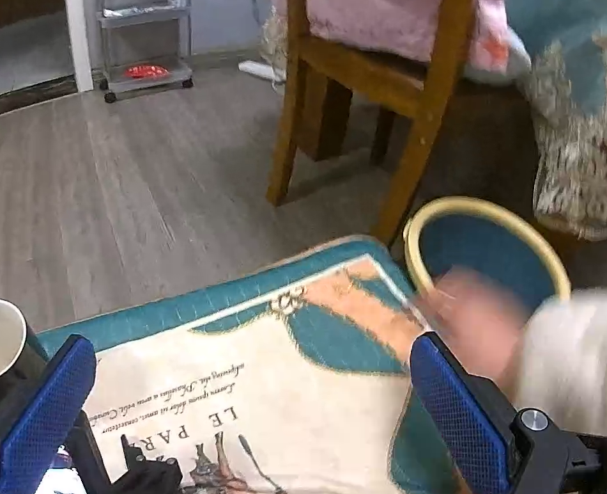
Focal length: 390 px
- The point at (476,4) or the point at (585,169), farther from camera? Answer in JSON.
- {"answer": "point at (585,169)"}
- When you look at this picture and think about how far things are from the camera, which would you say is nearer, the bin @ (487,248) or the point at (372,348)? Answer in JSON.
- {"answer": "point at (372,348)"}
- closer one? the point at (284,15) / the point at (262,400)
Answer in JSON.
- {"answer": "point at (262,400)"}
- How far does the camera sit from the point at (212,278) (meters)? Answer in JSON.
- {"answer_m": 0.748}
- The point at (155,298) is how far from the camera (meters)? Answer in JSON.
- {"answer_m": 0.691}
